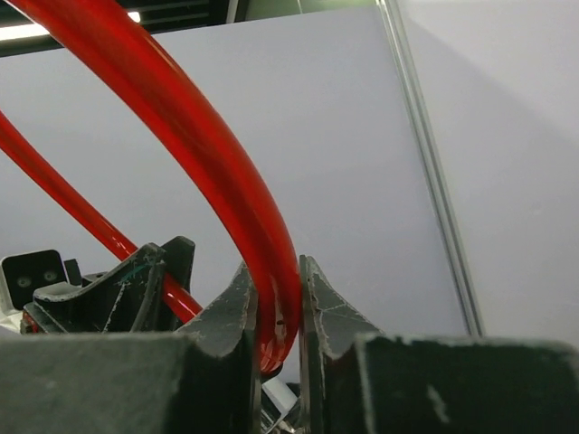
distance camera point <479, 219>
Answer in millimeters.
800 mm
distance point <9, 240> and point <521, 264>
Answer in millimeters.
945 mm
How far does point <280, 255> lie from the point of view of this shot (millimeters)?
99 mm
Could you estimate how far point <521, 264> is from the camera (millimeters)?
727 mm
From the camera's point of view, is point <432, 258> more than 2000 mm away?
No
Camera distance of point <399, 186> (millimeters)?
876 mm
